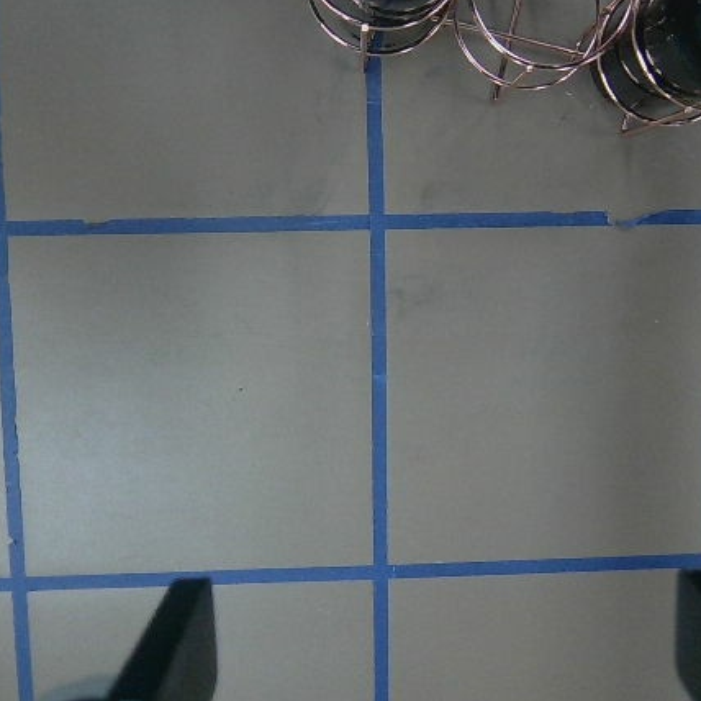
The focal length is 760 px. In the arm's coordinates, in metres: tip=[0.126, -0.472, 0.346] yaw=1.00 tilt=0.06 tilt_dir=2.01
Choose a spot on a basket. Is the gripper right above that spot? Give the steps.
Basket: pixel (528, 13)
Spot straight below the gripper: (385, 377)
Offset right in the picture ≈ 0.094 m
Offset up in the picture ≈ 0.234 m
Picture right, in the arm's axes = (cos(yaw), sin(yaw)) = (cos(1.00), sin(1.00)) = (0.540, 0.841)
Picture up, in the arm's axes = (-sin(yaw), cos(yaw)) = (-0.841, 0.540)
Move = offset right × picture right + offset up × picture up = 0.094 × (0.540, 0.841) + 0.234 × (-0.841, 0.540) = (-0.146, 0.205) m
Target = tip + move = (0.126, -0.472) + (-0.146, 0.205) = (-0.020, -0.267) m
Distance to move = √((-0.146)² + 0.205²) = 0.252 m
Lined up (within 0.02 m)? 0.252 ≥ 0.02, so no
